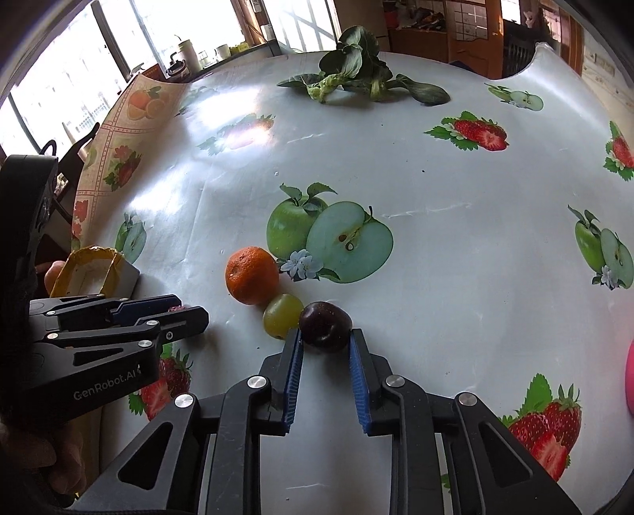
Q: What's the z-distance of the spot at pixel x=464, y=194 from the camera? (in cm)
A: 15.4 cm.
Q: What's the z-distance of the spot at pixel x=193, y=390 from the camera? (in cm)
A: 13.4 cm.
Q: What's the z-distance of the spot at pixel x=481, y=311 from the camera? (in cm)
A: 11.7 cm.
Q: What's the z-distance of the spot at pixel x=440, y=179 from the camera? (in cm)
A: 16.4 cm.
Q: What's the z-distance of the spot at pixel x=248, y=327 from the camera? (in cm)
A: 14.9 cm.
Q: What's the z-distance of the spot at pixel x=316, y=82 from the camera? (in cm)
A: 25.1 cm.
